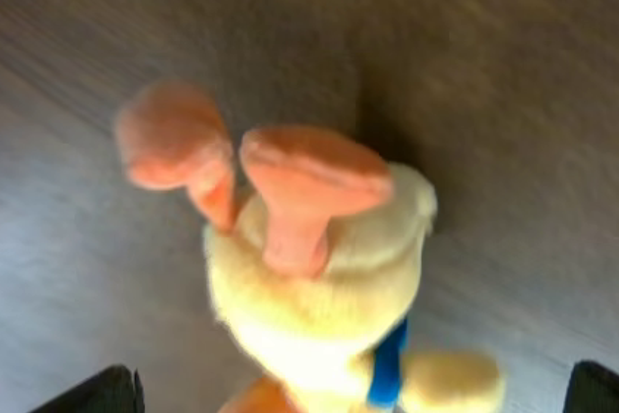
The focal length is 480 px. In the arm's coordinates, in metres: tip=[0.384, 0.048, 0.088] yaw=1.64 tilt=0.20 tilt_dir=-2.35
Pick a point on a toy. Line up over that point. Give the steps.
Toy: at (315, 239)
Spot straight below the gripper: (374, 296)
Error right in the image: about -0.014 m
Error up in the image: about 0.021 m
Image right, in the arm's axes = (cos(yaw), sin(yaw)) = (cos(1.64), sin(1.64)) = (-0.069, 0.998)
Image up, in the arm's axes = (-sin(yaw), cos(yaw)) = (-0.998, -0.069)
Move = error right * image right + error up * image up = -0.014 * (-0.069, 0.998) + 0.021 * (-0.998, -0.069) = (-0.020, -0.015) m
Goal = tip + move = (0.384, 0.048) + (-0.020, -0.015) = (0.364, 0.033) m
Distance to move = sqrt((-0.020)^2 + (-0.015)^2) = 0.025 m
Lined up already (within 0.02 m)? 0.025 >= 0.02, so no
